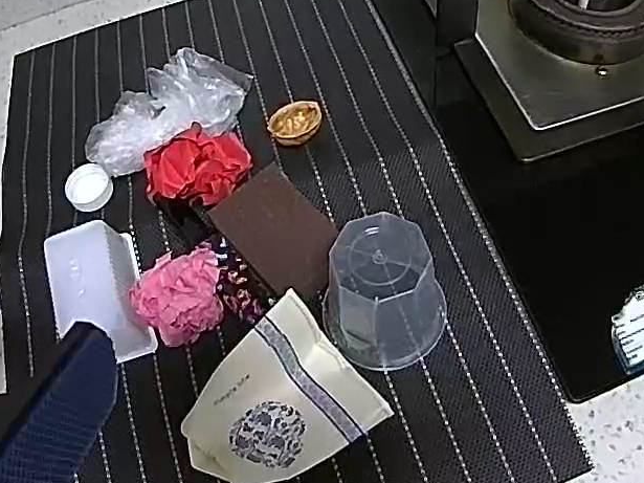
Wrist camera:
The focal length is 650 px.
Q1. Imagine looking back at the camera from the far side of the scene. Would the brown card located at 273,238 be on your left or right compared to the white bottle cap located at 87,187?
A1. Left.

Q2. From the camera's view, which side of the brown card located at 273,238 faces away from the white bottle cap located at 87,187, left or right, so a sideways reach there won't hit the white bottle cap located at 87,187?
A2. Right.

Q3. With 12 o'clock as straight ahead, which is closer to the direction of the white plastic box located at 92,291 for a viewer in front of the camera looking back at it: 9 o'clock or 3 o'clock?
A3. 3 o'clock.

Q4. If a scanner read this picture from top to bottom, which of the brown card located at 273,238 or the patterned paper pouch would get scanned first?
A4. The brown card.

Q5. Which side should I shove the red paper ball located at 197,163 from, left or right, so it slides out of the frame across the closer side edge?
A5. Right.

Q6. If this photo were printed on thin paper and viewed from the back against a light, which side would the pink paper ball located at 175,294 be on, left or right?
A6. Right.

